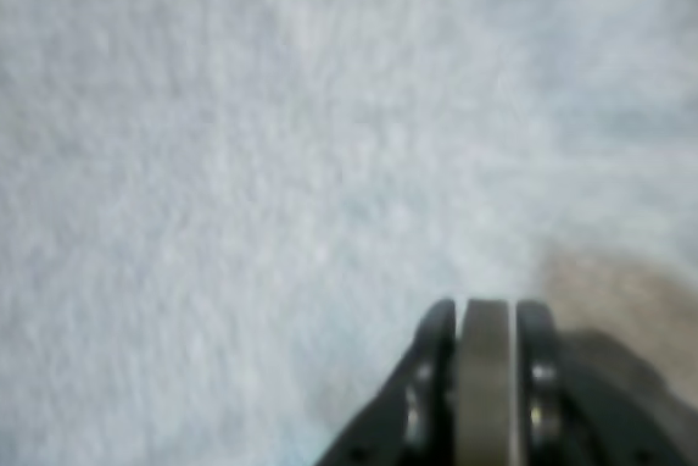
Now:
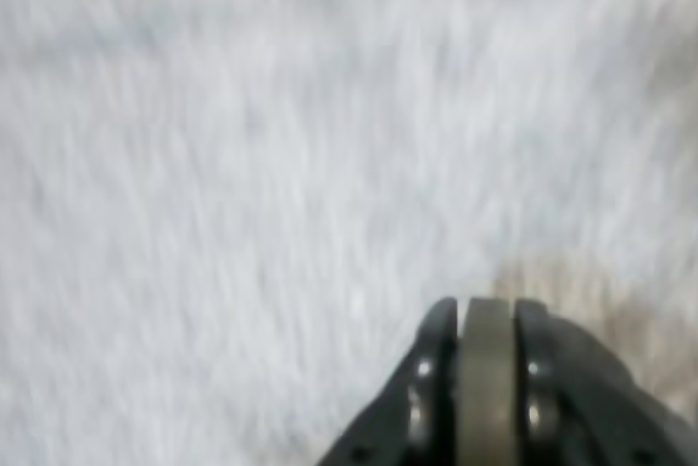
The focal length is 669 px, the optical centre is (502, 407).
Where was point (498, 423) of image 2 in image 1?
moved
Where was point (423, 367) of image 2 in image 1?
on the gripper
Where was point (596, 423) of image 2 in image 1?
on the gripper
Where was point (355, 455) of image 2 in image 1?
on the gripper
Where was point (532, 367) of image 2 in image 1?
on the gripper
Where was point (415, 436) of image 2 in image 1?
on the gripper
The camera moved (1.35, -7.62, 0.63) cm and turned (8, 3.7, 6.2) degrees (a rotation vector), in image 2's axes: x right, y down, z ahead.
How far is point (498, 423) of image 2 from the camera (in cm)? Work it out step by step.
Match in image 1: it moved, so can't triangulate
Depth ~ 8.9 cm
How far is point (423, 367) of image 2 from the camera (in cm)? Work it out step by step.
Match in image 1: it moves with the camera, so can't triangulate
Depth ~ 9.5 cm
